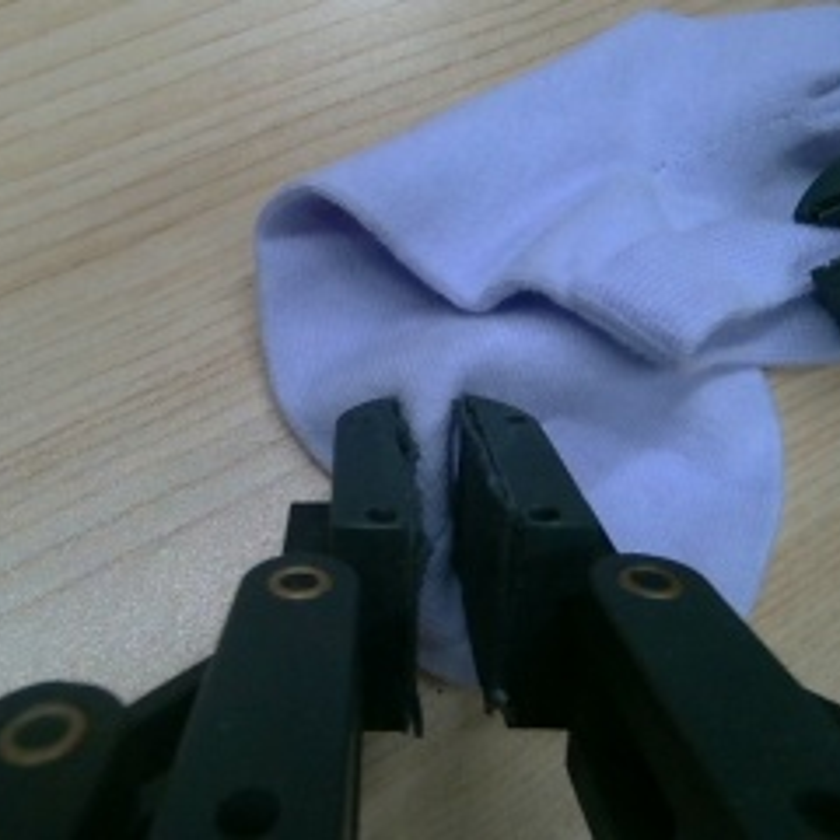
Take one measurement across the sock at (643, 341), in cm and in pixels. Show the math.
Actual size: about 8.1 cm
Edges: (519, 82), (758, 581)
Size in the image = sqrt((758 - 519)^2 + (581 - 82)^2) = 553 px
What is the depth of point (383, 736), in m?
0.102
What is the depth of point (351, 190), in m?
0.096
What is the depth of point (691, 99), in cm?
13.3
